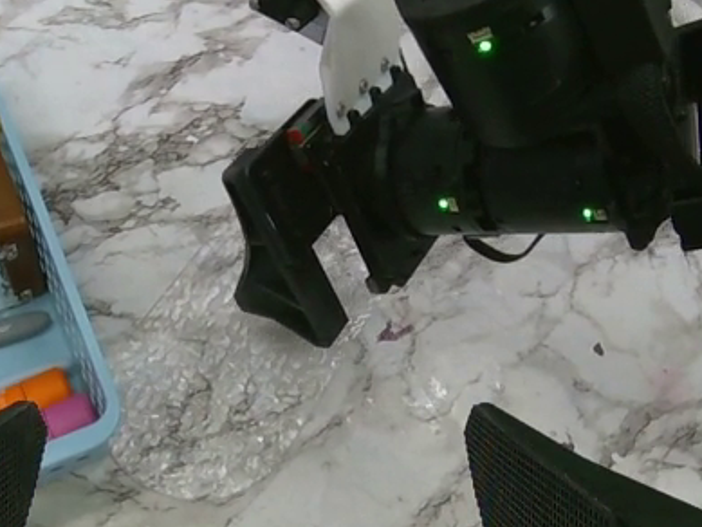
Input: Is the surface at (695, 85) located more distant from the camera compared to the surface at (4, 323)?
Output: no
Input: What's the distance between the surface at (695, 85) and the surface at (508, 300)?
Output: roughly 25.5 cm
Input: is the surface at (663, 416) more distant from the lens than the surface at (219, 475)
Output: yes
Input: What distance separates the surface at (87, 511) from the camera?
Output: It's roughly 36.3 cm from the lens.
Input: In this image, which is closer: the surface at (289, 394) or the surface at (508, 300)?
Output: The surface at (289, 394).
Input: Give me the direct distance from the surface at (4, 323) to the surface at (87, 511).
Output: roughly 12.3 cm
